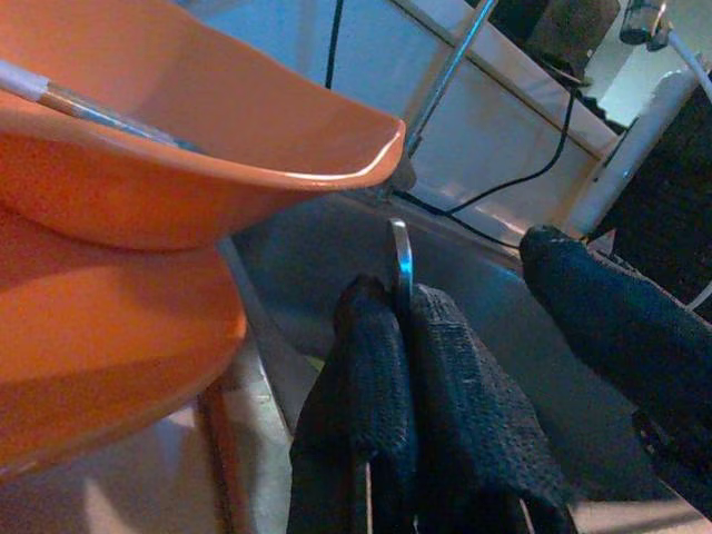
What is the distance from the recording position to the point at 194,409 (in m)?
0.125

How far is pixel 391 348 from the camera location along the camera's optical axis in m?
0.072

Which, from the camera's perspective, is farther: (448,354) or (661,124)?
(661,124)

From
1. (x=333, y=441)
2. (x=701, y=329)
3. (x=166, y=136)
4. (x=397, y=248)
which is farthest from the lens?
(x=166, y=136)

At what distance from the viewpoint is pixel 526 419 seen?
62mm

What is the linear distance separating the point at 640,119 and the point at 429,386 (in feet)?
2.370

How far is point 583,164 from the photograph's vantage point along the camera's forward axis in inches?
29.29

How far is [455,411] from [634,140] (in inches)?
28.04

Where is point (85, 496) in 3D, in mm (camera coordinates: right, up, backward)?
(-57, -47, -95)

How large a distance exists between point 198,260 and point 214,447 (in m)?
0.076

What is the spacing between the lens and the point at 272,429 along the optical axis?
13.3 cm

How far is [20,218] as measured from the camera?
0.147m

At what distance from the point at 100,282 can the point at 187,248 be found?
0.035m

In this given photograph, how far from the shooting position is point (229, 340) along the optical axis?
12.5 centimetres

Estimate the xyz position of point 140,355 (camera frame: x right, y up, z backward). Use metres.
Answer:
(-0.058, -0.022, -0.120)

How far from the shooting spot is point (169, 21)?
24.7 centimetres

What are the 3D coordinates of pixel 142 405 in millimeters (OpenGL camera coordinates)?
(-47, -29, -98)

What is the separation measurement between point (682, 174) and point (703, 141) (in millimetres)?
45

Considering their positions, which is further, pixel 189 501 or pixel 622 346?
pixel 622 346

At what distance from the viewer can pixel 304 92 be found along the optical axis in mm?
240

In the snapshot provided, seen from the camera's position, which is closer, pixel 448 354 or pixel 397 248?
pixel 448 354

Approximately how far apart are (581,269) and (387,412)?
0.098 m

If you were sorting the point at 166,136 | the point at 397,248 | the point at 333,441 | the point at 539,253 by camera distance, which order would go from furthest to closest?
the point at 166,136
the point at 539,253
the point at 397,248
the point at 333,441
